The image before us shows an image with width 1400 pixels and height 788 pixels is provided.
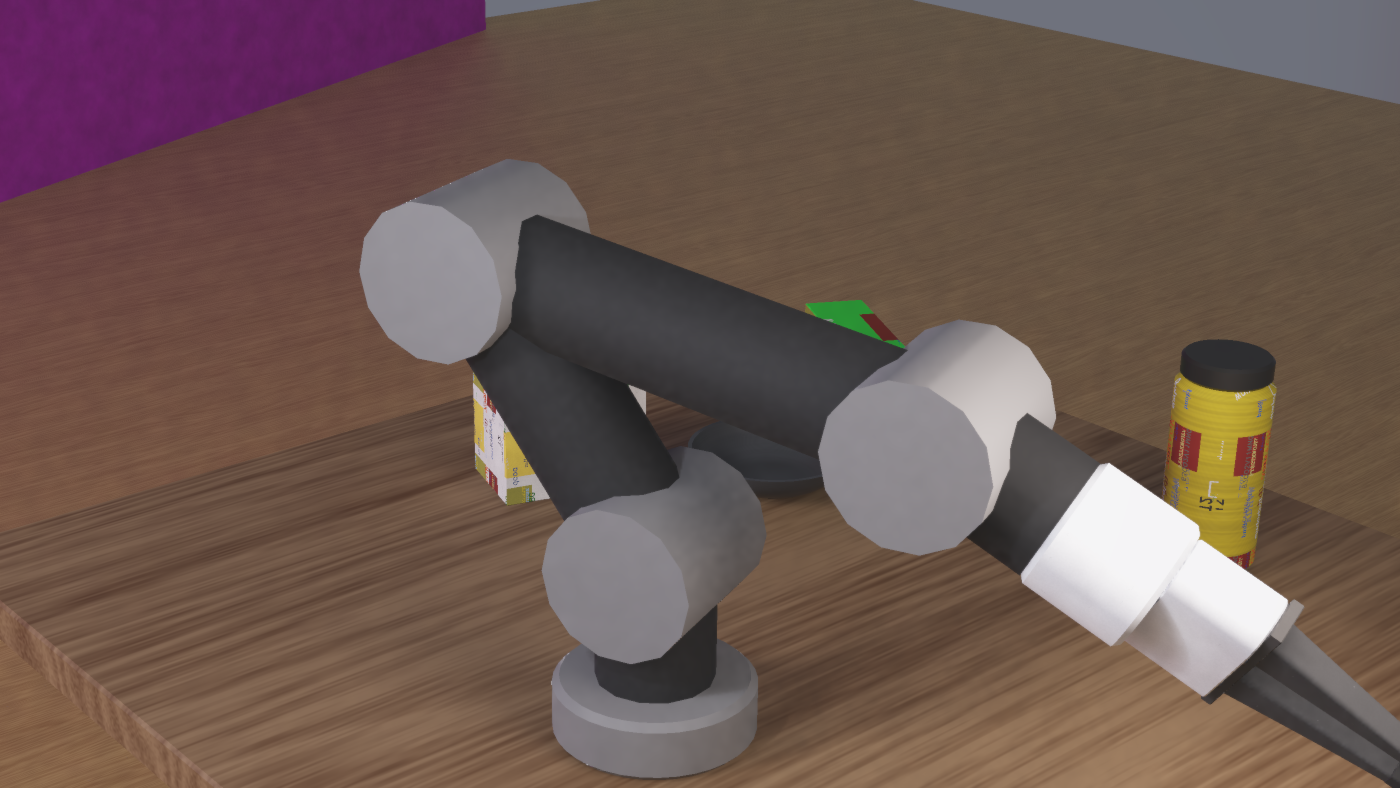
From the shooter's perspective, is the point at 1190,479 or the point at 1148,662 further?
the point at 1190,479

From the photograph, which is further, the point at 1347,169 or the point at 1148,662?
the point at 1347,169

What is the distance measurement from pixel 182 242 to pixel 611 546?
3642mm

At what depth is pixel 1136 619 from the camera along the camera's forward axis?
0.935 metres

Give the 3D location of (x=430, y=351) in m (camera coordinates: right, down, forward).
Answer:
(-0.140, -0.022, 1.060)

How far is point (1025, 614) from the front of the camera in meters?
1.267

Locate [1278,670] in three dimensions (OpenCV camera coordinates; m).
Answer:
(0.263, 0.126, 0.931)

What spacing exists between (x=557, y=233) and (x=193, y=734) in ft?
1.136

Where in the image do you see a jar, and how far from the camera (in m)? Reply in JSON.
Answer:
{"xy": [1221, 442], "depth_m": 1.276}

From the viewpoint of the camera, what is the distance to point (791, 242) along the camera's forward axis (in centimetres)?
456.7

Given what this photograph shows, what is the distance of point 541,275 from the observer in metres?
1.034

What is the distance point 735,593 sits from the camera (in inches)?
50.65

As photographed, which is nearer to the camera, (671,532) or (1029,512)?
(1029,512)

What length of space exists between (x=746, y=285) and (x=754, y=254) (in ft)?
0.693

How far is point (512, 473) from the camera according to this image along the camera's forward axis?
1393 millimetres

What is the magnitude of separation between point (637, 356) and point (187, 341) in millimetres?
3067

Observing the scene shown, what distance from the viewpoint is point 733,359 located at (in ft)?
3.254

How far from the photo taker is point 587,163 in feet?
16.879
